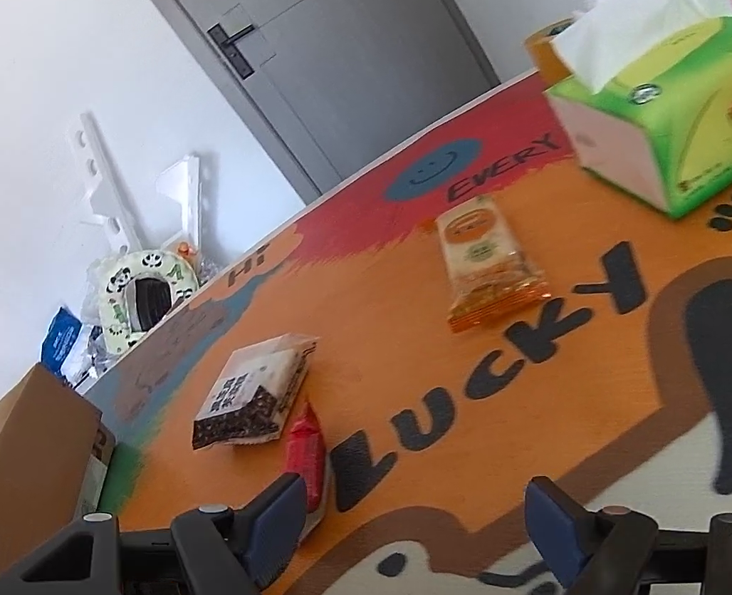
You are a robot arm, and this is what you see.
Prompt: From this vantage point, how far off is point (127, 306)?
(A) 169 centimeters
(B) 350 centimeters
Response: A

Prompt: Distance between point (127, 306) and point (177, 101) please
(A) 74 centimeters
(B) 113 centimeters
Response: A

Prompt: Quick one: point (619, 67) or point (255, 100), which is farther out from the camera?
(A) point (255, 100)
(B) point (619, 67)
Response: A

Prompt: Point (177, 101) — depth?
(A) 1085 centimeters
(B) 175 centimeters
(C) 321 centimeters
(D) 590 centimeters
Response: B

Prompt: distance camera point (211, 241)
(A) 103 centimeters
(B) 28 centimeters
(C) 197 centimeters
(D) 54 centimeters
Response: C

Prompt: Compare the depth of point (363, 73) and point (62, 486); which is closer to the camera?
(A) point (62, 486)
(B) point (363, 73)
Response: A

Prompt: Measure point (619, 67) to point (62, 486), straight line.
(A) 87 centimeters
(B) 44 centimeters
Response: B

